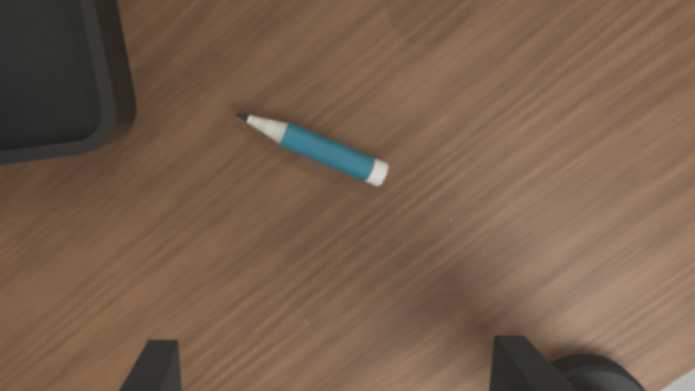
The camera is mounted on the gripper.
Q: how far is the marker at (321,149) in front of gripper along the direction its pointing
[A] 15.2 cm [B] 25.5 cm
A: B
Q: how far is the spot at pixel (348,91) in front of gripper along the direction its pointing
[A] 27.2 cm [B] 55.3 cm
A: A
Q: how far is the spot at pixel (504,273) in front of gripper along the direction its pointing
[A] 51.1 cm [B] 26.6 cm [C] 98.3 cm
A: B
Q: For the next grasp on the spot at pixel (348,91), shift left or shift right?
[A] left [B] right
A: B
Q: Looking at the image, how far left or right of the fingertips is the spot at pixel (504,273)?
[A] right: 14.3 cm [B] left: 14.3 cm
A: A
